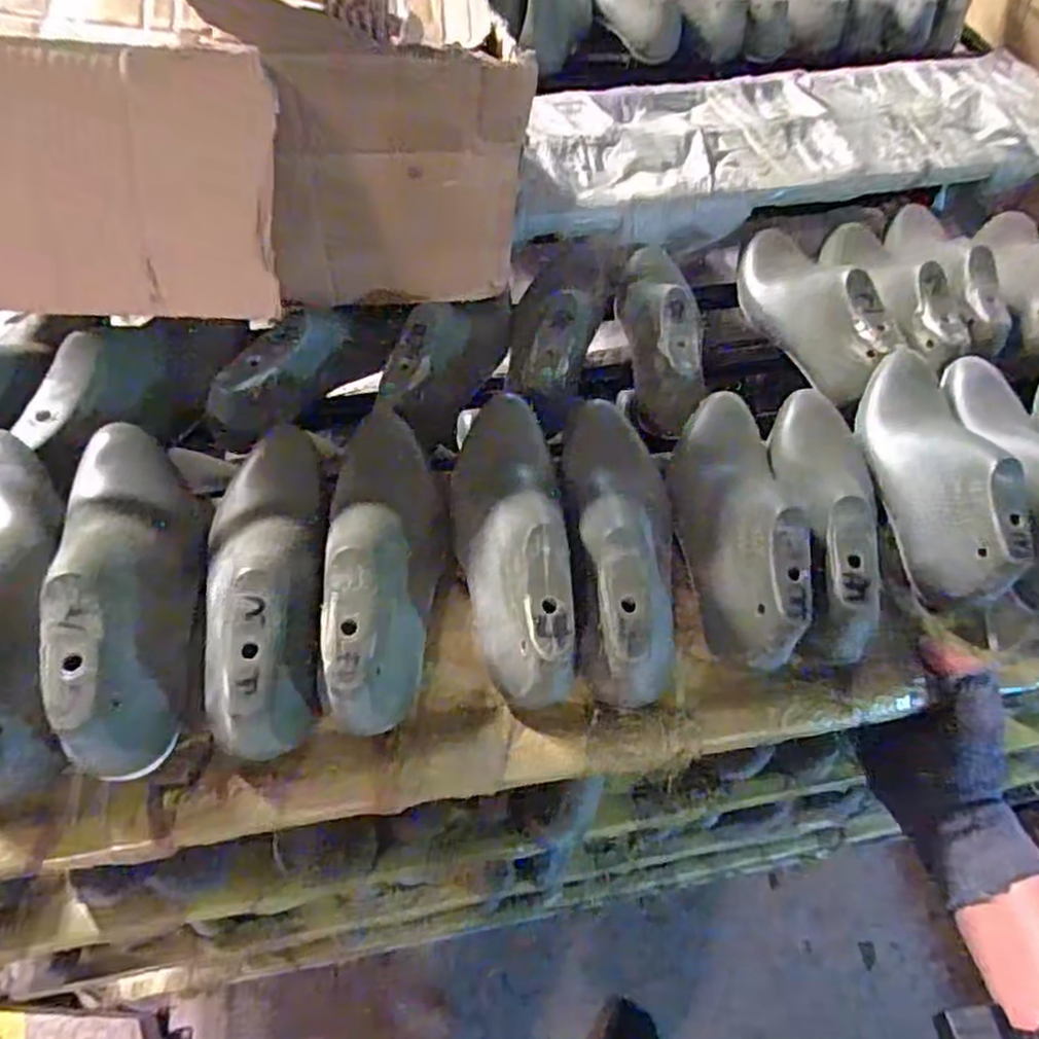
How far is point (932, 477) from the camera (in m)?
0.502
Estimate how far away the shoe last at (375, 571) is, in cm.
46.3
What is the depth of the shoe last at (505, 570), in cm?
46.2
